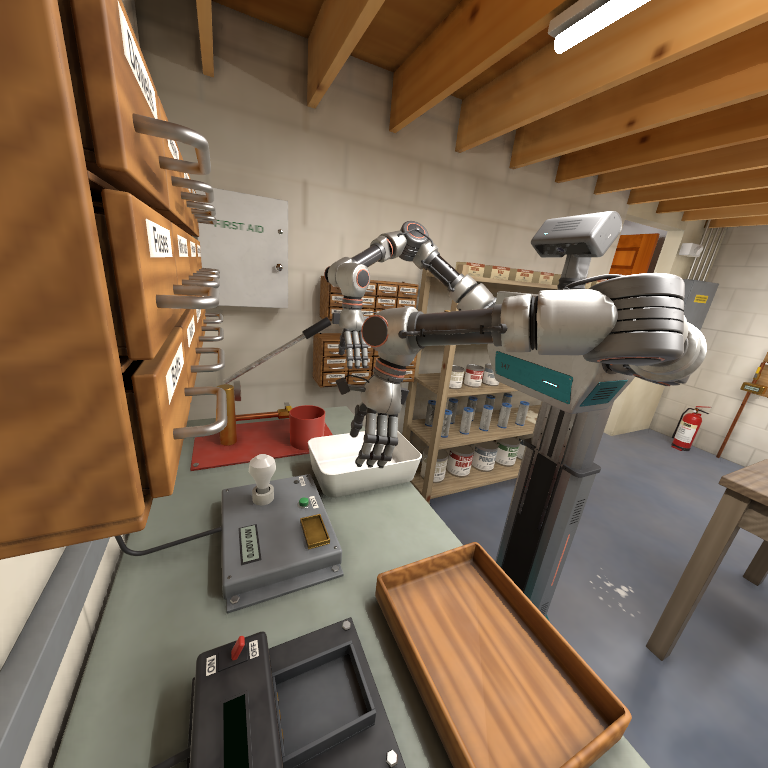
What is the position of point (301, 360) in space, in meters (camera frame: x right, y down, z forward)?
(-0.461, -0.131, 1.827)

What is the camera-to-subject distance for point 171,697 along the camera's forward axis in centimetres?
44.8

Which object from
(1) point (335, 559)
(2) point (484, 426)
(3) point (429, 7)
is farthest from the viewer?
(2) point (484, 426)

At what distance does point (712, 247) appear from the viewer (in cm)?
319.4

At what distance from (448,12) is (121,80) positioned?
5.271 feet

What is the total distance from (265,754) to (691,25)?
5.818 feet

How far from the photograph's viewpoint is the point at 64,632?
1.260 ft

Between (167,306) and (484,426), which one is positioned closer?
(167,306)

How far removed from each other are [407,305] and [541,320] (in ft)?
4.836

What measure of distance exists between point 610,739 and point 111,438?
0.654 m

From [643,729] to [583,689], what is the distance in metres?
1.208

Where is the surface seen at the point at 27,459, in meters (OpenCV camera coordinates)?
(-0.177, 0.037, 0.162)

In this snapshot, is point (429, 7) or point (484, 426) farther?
point (484, 426)

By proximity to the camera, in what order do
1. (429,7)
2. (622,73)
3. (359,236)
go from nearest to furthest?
(622,73), (429,7), (359,236)

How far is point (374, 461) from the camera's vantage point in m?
0.604

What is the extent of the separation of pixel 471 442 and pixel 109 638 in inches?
72.81

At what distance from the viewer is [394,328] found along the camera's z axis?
49.1 cm

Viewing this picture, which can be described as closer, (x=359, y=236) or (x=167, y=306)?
(x=167, y=306)

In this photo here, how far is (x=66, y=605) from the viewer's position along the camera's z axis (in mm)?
392

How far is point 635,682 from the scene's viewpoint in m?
1.311

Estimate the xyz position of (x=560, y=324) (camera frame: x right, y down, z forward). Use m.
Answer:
(0.210, -0.071, 0.389)

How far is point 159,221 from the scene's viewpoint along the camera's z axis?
0.225 metres

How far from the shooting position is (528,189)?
2.085m
